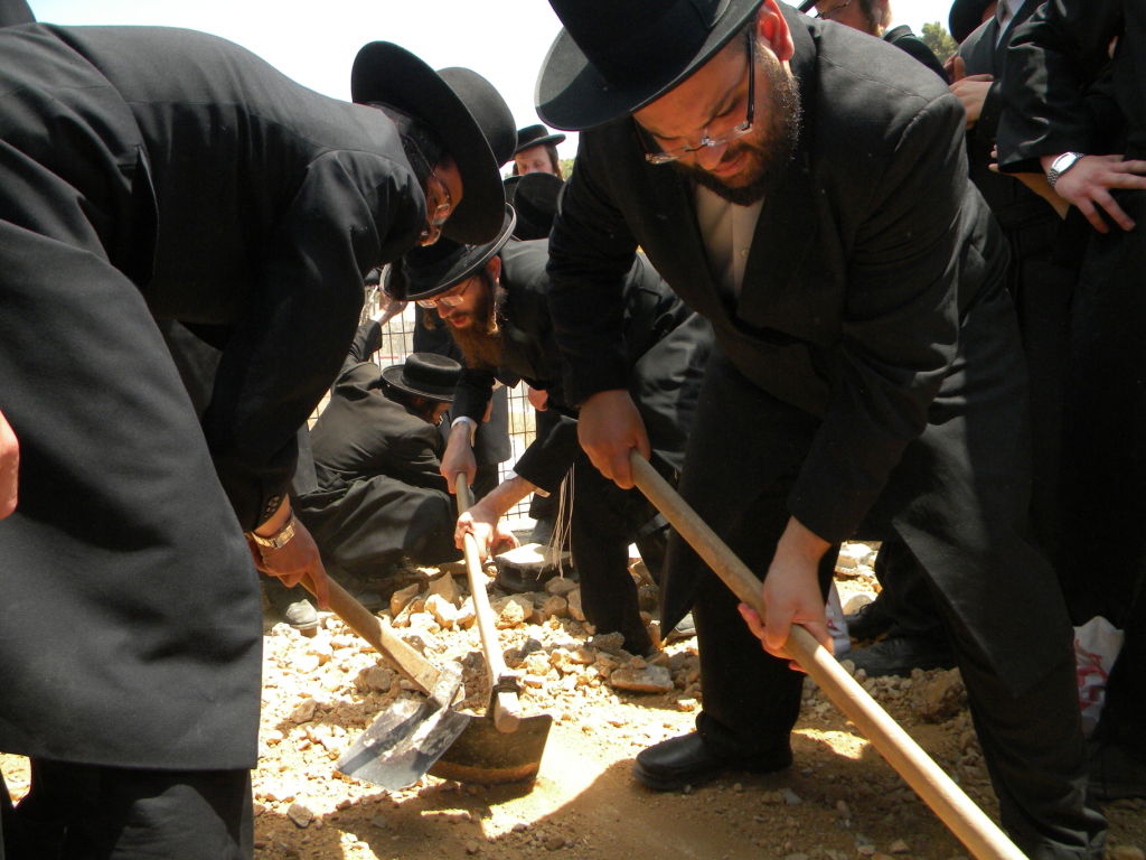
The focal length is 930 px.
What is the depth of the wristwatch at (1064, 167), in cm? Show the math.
Edge pixels: (1080, 152), (1050, 187)
True size ≈ 7.4 cm
Size in pixels = √((1080 − 1050)² + (187 − 152)²) = 46 px
Depth = focal length × true size / size in pixels = 930 × 7.4 / 46 = 149.6 cm
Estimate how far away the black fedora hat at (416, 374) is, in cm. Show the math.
Edge pixels: (381, 370), (457, 386)
True size ≈ 25.6 cm
Size in pixels = √((457 − 381)² + (386 − 370)²) = 78 px
Depth = focal length × true size / size in pixels = 930 × 25.6 / 78 = 305.2 cm
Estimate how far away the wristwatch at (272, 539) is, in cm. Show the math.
Edge pixels: (251, 541), (296, 519)
True size ≈ 6.9 cm
Size in pixels = √((296 − 251)² + (541 − 519)²) = 50 px
Depth = focal length × true size / size in pixels = 930 × 6.9 / 50 = 128.3 cm
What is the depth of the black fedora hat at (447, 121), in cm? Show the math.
Edge pixels: (367, 42), (497, 233)
True size ≈ 35.7 cm
Size in pixels = √((497 − 367)² + (233 − 42)²) = 231 px
Depth = focal length × true size / size in pixels = 930 × 35.7 / 231 = 143.7 cm
